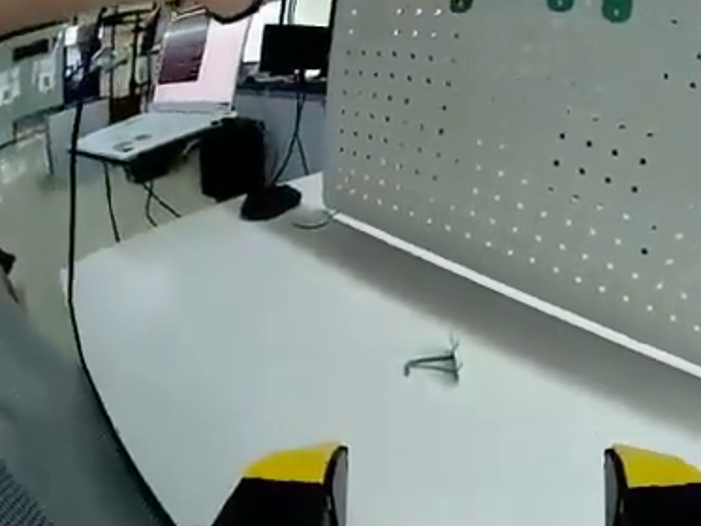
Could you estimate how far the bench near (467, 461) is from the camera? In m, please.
0.230
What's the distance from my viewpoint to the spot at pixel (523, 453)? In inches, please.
9.0
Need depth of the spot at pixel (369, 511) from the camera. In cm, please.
20.4
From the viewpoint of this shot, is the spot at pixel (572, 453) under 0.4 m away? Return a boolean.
true
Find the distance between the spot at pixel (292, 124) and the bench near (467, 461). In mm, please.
2409
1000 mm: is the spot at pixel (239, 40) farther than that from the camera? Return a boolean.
false
